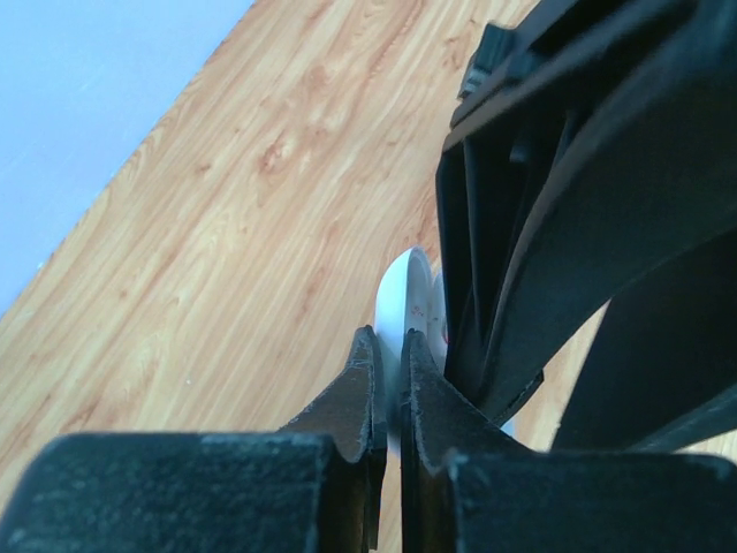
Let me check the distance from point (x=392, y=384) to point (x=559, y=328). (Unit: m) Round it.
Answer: About 0.03 metres
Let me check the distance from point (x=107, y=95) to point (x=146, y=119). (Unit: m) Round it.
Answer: About 0.05 metres
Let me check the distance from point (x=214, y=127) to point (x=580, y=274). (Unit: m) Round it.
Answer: About 0.54 metres
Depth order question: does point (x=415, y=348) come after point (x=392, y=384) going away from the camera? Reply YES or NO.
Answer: YES
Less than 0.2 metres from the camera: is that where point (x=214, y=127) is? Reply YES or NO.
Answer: NO
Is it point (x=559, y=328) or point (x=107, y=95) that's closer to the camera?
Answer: Point (x=559, y=328)
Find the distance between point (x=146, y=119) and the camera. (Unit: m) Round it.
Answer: About 0.55 metres
